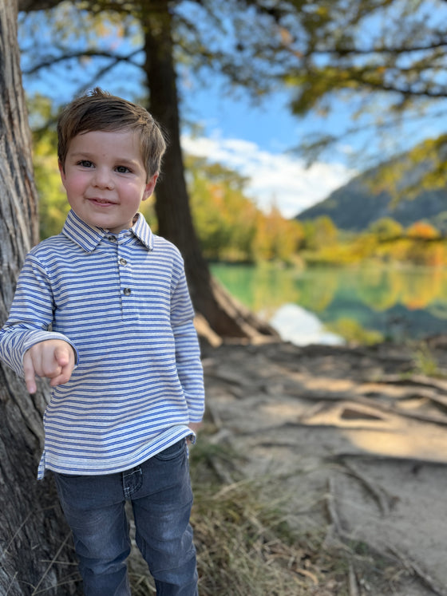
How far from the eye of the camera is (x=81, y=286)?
118cm

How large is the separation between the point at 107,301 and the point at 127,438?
330mm

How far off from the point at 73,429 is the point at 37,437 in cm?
35

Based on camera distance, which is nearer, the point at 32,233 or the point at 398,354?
the point at 32,233

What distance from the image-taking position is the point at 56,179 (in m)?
9.47

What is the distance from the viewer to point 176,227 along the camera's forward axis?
622cm

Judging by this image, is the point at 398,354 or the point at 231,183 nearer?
the point at 398,354

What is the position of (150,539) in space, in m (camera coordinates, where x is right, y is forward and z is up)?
(-0.19, 1.29, -0.63)

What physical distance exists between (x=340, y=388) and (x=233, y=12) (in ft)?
14.6

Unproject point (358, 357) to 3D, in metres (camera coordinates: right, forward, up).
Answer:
(1.52, 5.54, -0.67)

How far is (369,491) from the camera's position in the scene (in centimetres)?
244

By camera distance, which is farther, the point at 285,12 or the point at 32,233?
the point at 285,12

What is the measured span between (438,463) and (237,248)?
1287 inches

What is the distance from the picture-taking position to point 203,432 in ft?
10.1

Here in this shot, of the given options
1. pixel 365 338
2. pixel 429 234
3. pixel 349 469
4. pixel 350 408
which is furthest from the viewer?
pixel 365 338

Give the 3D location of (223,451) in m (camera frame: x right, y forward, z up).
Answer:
(0.00, 2.73, -0.85)

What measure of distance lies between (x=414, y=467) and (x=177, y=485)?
6.07ft

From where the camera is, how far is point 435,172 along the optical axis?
7.19 meters

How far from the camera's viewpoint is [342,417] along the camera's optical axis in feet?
11.5

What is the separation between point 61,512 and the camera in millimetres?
1482

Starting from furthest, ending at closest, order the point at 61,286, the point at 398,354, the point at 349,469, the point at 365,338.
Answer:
the point at 365,338, the point at 398,354, the point at 349,469, the point at 61,286

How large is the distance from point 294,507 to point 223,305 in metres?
4.45

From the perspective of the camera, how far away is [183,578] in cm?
132
